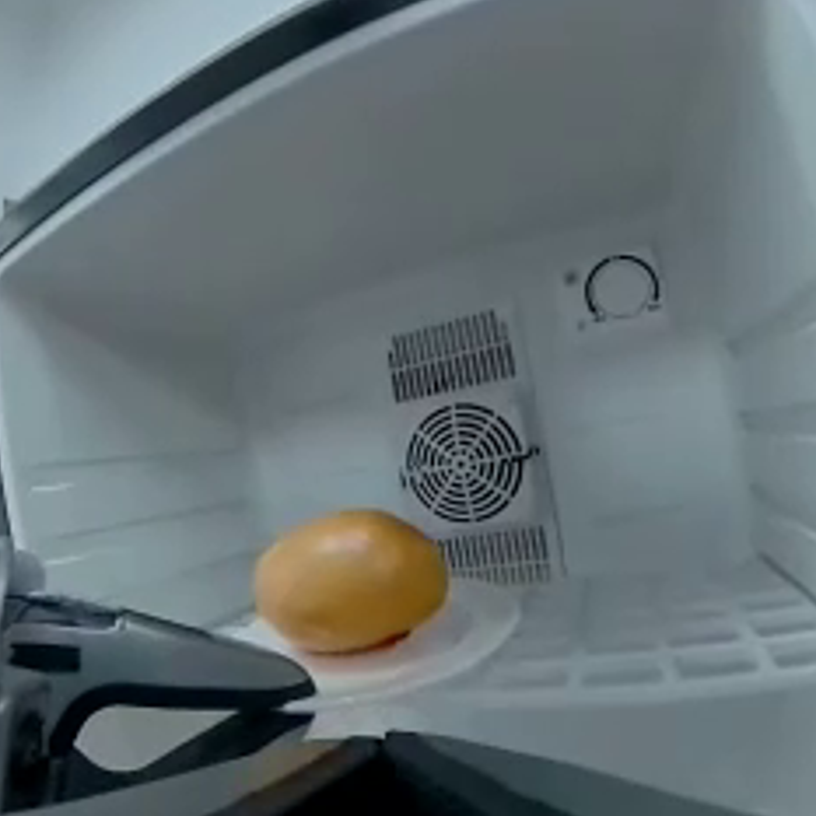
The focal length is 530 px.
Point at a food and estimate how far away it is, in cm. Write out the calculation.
Pixel: (351, 579)
Endpoints: (260, 612), (439, 552)
Apparent size = sqrt((439 - 260)**2 + (612 - 552)**2) = 189 px
Actual size ~ 8.5 cm
Distance from the camera = focal length * actual size / apparent size = 530 * 8.5 / 189 = 23.8 cm
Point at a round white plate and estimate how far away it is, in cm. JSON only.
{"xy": [344, 684], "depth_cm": 21.1}
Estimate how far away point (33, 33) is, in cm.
138.7
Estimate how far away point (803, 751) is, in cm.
15.4
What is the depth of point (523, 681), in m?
0.20
